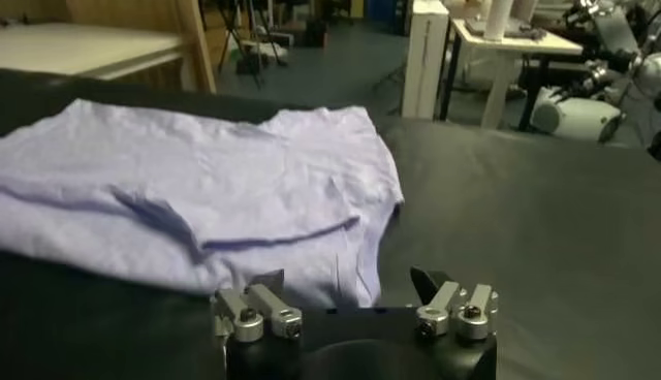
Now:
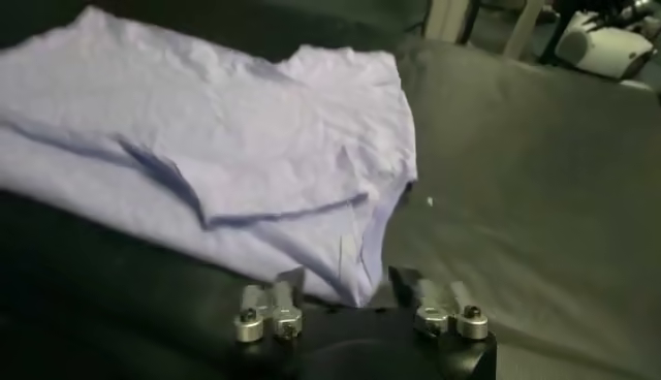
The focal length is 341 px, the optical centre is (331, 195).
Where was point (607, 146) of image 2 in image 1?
[619, 211]
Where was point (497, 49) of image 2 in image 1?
[475, 123]
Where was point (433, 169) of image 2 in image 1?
[414, 260]
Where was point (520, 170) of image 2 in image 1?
[522, 251]
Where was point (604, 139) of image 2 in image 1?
[613, 204]
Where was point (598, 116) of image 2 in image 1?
[597, 178]
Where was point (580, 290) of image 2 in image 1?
out of view
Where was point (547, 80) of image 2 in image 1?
[531, 145]
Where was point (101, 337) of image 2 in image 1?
out of view
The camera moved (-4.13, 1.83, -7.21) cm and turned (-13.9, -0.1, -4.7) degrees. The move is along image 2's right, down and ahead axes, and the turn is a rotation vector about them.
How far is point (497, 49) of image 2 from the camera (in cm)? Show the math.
Same point in image 1: (475, 123)
Lens distortion: small
Without the rotation = (475, 123) rotated by (13.9, 0.1, 4.7) degrees = (497, 44)
Disparity in y = 44 − 49 = -5 px, too small to triangulate
Estimated depth ≈ 251.0 cm
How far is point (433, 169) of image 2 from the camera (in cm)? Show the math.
Same point in image 1: (414, 260)
Lens distortion: small
Without the rotation = (414, 260) rotated by (13.9, 0.1, 4.7) degrees = (411, 183)
Disparity in x = 411 − 433 = -22 px
Pixels from centre = 411 − 331 = 80 px
Depth = (focal length × move right − pixels from centre × move ahead) / disparity = (341 × (-4.13) − 80 × (-7.21)) / (-22) = (-1408.33 − (-576.8)) / (-22) = -831.53 / (-22) = 37.8 cm
